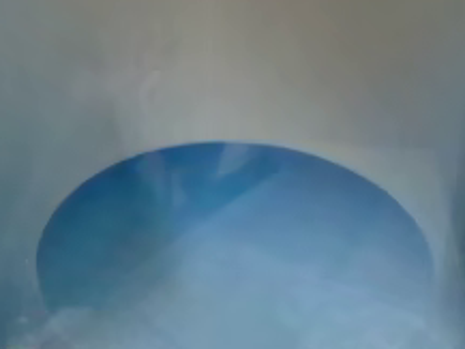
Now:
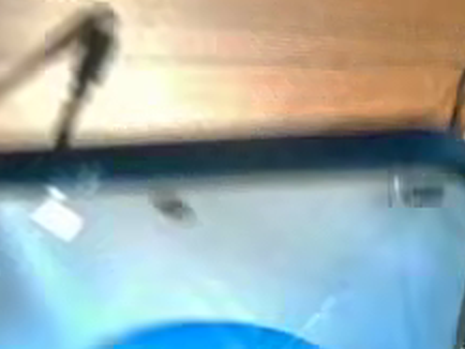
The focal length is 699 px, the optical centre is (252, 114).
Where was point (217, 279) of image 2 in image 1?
moved
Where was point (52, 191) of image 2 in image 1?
moved
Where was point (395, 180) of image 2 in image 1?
moved
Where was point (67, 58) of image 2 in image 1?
out of view
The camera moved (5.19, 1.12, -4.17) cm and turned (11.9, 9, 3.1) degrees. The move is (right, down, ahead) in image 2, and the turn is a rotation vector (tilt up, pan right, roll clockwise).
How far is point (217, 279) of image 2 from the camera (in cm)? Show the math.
Same point in image 1: it moved, so can't triangulate
Estimated depth ≈ 8.1 cm
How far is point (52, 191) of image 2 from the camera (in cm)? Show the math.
Same point in image 1: it moved, so can't triangulate
Estimated depth ≈ 7.3 cm
